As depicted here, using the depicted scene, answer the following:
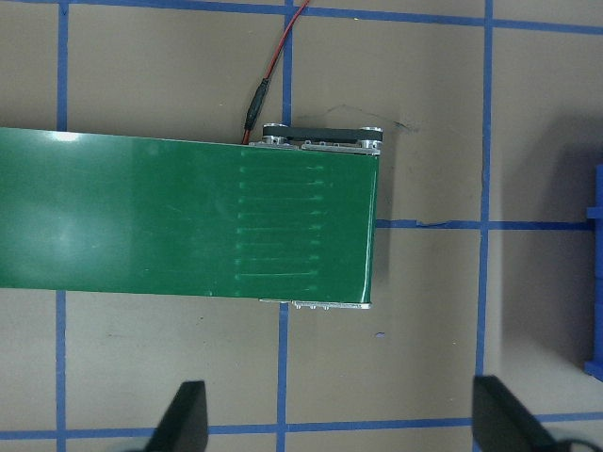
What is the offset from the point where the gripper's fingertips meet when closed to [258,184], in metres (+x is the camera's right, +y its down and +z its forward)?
(-0.058, -0.098, 0.263)

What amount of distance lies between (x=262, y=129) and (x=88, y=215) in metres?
0.200

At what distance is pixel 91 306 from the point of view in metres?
0.478

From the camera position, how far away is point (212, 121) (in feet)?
1.582

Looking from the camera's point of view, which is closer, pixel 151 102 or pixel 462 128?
pixel 151 102

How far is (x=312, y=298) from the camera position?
1.409 ft

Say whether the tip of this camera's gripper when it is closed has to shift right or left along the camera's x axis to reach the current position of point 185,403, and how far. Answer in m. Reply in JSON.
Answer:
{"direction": "left", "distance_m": 0.047}

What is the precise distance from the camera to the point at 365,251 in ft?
1.427

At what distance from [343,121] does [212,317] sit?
0.268 metres

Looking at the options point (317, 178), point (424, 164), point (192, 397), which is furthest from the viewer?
point (424, 164)

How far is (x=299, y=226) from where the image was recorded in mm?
428

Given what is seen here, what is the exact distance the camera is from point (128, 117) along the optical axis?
473 millimetres

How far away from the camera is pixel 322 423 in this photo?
50.8cm

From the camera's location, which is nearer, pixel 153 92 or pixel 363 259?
pixel 363 259

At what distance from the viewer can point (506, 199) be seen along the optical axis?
519 mm

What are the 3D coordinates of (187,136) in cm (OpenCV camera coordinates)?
(-13.1, -9.6, 48.0)

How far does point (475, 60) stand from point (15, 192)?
0.506 m

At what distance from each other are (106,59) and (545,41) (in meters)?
0.504

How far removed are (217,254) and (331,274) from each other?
0.113 meters

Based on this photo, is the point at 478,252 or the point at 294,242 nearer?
the point at 294,242

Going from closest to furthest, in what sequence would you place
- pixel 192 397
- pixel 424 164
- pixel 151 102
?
pixel 192 397 < pixel 151 102 < pixel 424 164

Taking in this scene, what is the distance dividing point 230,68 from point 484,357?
0.450 m

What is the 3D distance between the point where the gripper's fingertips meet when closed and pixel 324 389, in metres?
0.372

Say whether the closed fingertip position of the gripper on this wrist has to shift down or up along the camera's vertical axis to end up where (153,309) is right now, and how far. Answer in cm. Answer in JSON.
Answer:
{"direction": "down", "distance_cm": 3.6}

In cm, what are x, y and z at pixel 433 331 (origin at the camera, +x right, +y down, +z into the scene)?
(15.0, 12.9, 51.7)

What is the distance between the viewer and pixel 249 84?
0.485 m

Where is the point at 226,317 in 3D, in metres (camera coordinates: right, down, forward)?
(-0.091, 0.107, 0.492)
